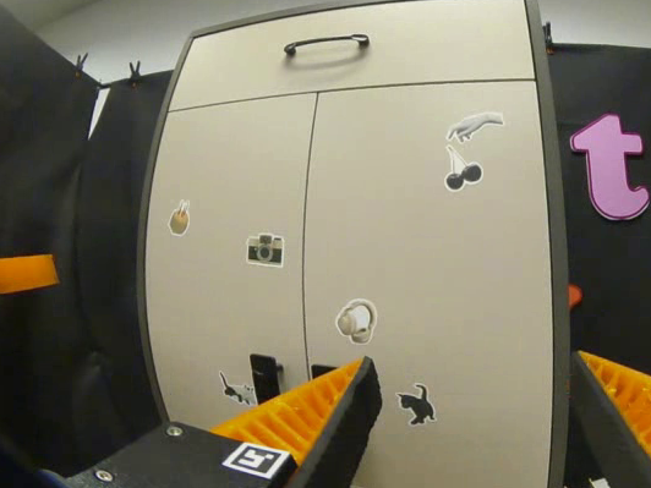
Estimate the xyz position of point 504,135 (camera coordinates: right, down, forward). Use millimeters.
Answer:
(192, -134, 377)

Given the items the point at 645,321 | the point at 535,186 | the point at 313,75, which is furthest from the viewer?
the point at 645,321

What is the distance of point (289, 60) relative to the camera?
0.52m

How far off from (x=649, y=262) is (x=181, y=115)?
1053 mm

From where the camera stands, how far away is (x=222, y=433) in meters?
0.10

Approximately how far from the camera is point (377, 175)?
0.43 m

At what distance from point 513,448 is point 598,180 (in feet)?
2.59

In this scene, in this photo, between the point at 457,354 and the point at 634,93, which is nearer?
the point at 457,354

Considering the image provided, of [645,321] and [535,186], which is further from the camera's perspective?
[645,321]

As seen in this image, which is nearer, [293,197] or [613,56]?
[293,197]

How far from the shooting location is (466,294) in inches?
14.73

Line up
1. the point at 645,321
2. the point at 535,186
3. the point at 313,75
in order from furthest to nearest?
the point at 645,321, the point at 313,75, the point at 535,186

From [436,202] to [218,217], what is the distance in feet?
0.93

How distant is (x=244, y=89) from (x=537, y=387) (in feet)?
1.87

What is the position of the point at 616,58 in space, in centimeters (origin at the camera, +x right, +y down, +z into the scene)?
(82.9, -62.2, 79.5)

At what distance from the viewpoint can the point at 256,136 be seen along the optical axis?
50.9cm

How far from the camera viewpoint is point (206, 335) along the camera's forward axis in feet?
1.61

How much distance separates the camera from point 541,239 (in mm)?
348

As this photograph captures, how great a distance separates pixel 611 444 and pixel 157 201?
1.967ft

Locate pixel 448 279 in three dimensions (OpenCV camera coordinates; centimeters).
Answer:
(12.2, 4.3, 38.4)

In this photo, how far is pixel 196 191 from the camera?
1.725ft

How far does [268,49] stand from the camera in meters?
0.54

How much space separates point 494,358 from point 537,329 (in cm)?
5.5
